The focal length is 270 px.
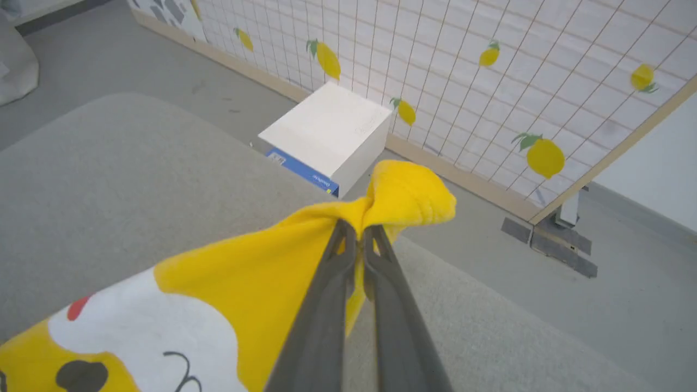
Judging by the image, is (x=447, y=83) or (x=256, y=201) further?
(x=447, y=83)

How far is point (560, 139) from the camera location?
535 mm

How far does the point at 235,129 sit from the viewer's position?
2.845ft

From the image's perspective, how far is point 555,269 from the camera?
658 mm

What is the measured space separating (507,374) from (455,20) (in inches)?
22.14

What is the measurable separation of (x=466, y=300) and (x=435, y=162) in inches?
22.23

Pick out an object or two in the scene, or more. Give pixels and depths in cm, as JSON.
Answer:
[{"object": "gridded screen", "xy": [446, 82], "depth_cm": 59.3}, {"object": "grey floor", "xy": [163, 60], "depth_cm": 107.3}]

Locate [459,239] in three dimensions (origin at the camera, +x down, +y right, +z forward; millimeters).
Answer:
(117, 288, 697)

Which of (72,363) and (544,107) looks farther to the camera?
(544,107)

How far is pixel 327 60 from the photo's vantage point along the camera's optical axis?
0.739 m

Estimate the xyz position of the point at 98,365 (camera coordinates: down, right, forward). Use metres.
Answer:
(0.094, -0.136, 0.139)

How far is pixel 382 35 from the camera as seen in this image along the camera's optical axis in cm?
60.4

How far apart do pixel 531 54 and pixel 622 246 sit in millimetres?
612

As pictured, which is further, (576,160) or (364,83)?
(364,83)

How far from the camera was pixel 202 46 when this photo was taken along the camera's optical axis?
3.395 ft

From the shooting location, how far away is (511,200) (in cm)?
70.6

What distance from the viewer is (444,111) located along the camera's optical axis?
64.6 cm

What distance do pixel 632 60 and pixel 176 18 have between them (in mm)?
1345
